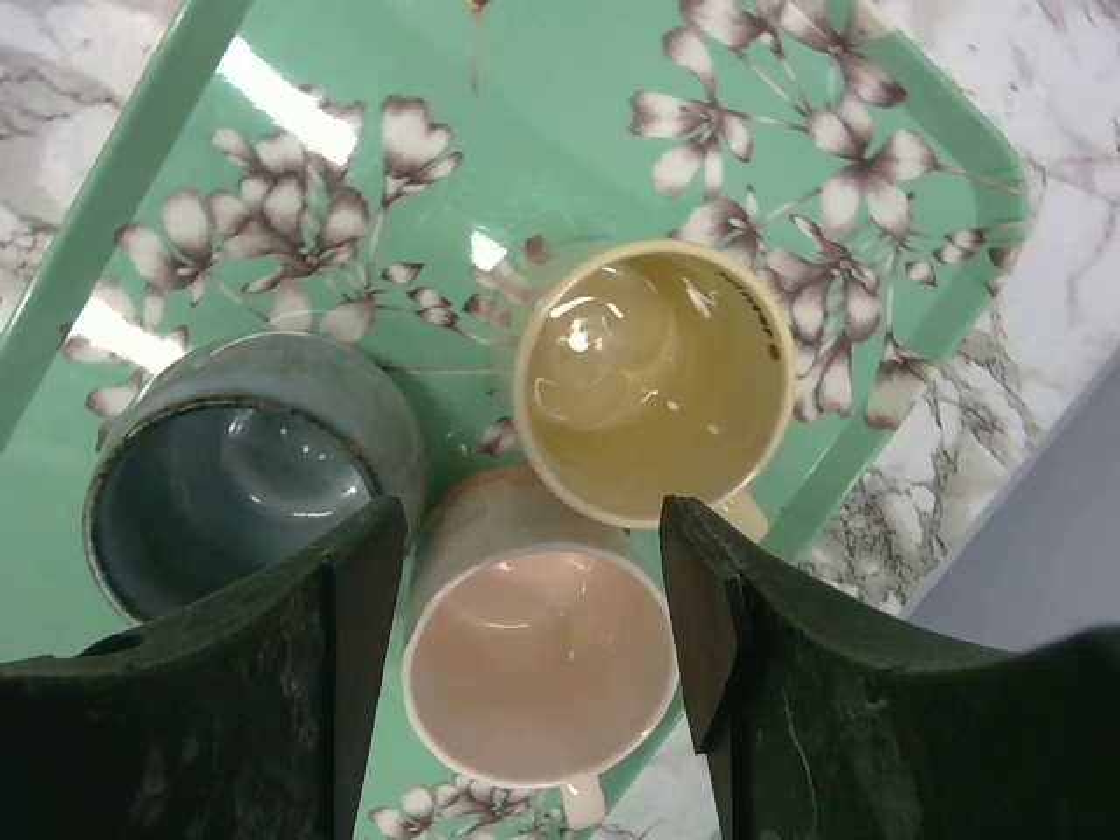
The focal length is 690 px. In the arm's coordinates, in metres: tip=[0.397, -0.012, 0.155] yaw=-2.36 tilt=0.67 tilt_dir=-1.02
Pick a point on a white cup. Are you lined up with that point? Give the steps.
White cup: at (543, 660)
Where the gripper would land, going straight down: (482, 392)
Error right in the image ≈ 0.019 m
Error up in the image ≈ -0.107 m
Image right, in the arm's axes = (cos(yaw), sin(yaw)) = (cos(-2.36), sin(-2.36)) = (-0.710, -0.704)
Image up, in the arm's axes = (-sin(yaw), cos(yaw)) = (0.704, -0.710)
Move = error right × image right + error up × image up = 0.019 × (-0.710, -0.704) + (-0.107) × (0.704, -0.710) = (-0.089, 0.063) m
Target = tip + move = (0.397, -0.012) + (-0.089, 0.063) = (0.308, 0.051) m
Distance to move = √((-0.089)² + 0.063²) = 0.109 m
Lined up (within 0.02 m)? 0.109 ≥ 0.02, so no
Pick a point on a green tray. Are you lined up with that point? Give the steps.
Green tray: at (336, 167)
Where the gripper would land, going straight down: (482, 392)
Error right in the image ≈ -0.050 m
Error up in the image ≈ 0.085 m
Image right, in the arm's axes = (cos(yaw), sin(yaw)) = (cos(-2.36), sin(-2.36)) = (-0.710, -0.704)
Image up, in the arm's axes = (-sin(yaw), cos(yaw)) = (0.704, -0.710)
Move = error right × image right + error up × image up = -0.050 × (-0.710, -0.704) + 0.085 × (0.704, -0.710) = (0.095, -0.025) m
Target = tip + move = (0.397, -0.012) + (0.095, -0.025) = (0.492, -0.037) m
Distance to move = √(0.095² + (-0.025)²) = 0.098 m
Lined up (within 0.02 m)? 0.098 ≥ 0.02, so no
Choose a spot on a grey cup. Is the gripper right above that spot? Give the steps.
Grey cup: at (266, 436)
Where the gripper would land, going straight down: (482, 392)
Error right in the image ≈ -0.083 m
Error up in the image ≈ -0.014 m
Image right, in the arm's axes = (cos(yaw), sin(yaw)) = (cos(-2.36), sin(-2.36)) = (-0.710, -0.704)
Image up, in the arm's axes = (-sin(yaw), cos(yaw)) = (0.704, -0.710)
Move = error right × image right + error up × image up = -0.083 × (-0.710, -0.704) + (-0.014) × (0.704, -0.710) = (0.049, 0.068) m
Target = tip + move = (0.397, -0.012) + (0.049, 0.068) = (0.446, 0.056) m
Distance to move = √(0.049² + 0.068²) = 0.084 m
Lined up (within 0.02 m)? 0.084 ≥ 0.02, so no
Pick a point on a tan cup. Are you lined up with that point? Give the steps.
Tan cup: at (648, 366)
Where the gripper would land, going straight down: (482, 392)
Error right in the image ≈ 0.066 m
Error up in the image ≈ 0.009 m
Image right, in the arm's axes = (cos(yaw), sin(yaw)) = (cos(-2.36), sin(-2.36)) = (-0.710, -0.704)
Image up, in the arm's axes = (-sin(yaw), cos(yaw)) = (0.704, -0.710)
Move = error right × image right + error up × image up = 0.066 × (-0.710, -0.704) + 0.009 × (0.704, -0.710) = (-0.041, -0.053) m
Target = tip + move = (0.397, -0.012) + (-0.041, -0.053) = (0.356, -0.065) m
Distance to move = √((-0.041)² + (-0.053)²) = 0.067 m
Lined up (within 0.02 m)? 0.067 ≥ 0.02, so no
